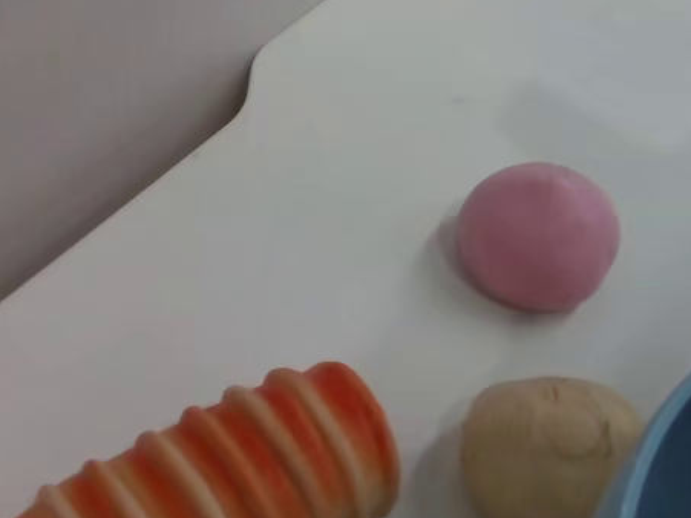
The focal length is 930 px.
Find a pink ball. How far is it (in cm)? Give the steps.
Location: (537, 226)
Endpoints: (466, 200), (607, 271)
Apparent size = √((607 - 466)² + (271 - 200)²) = 158 px
True size ≈ 6.1 cm
Distance from the camera = focal length × true size / apparent size = 930 × 6.1 / 158 = 35.9 cm
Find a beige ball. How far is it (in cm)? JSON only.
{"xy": [544, 440], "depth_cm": 29.9}
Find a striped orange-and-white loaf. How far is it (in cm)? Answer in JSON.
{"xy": [278, 471], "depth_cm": 28.0}
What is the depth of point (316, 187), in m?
0.418
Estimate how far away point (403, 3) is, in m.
0.525
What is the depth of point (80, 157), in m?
0.399
